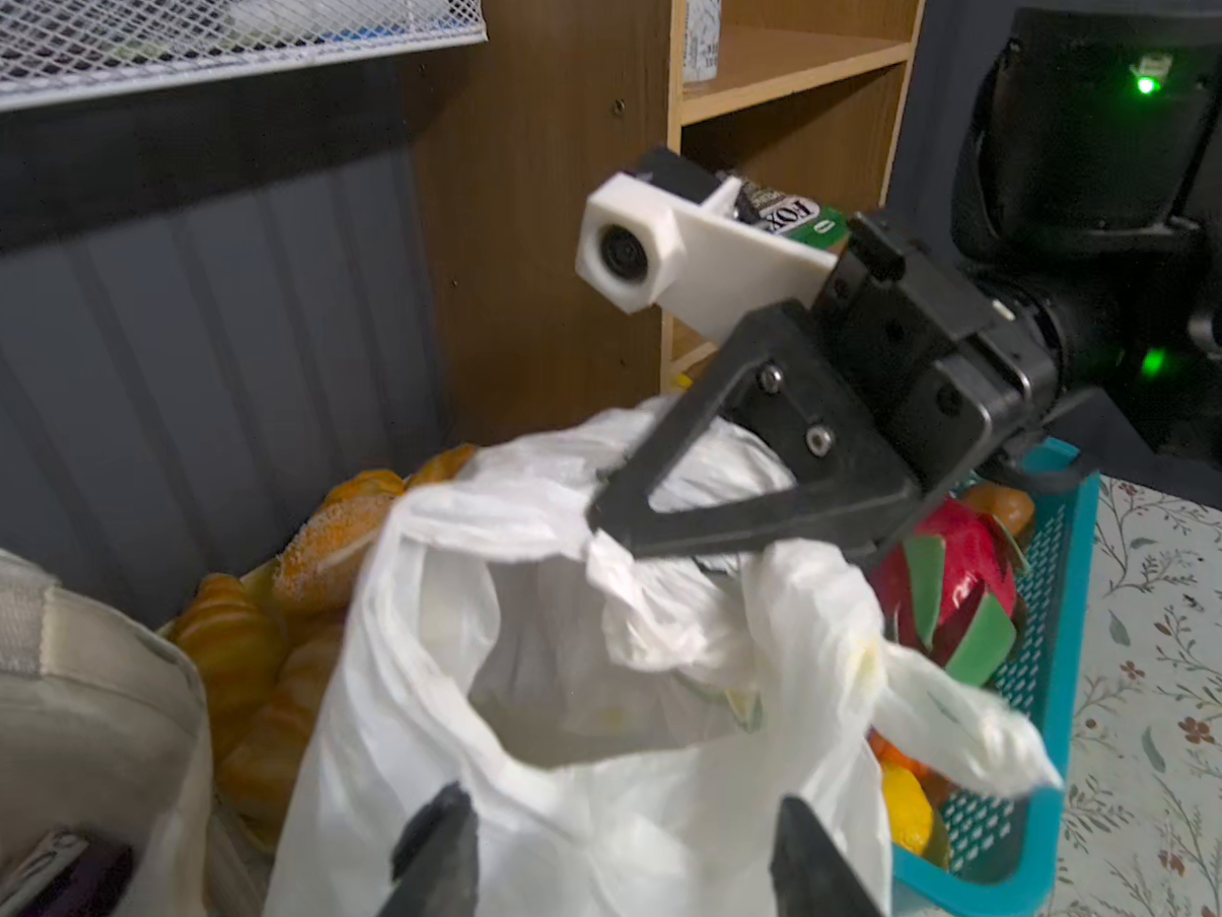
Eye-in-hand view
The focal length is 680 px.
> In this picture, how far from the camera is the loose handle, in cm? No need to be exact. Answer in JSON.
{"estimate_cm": 12}
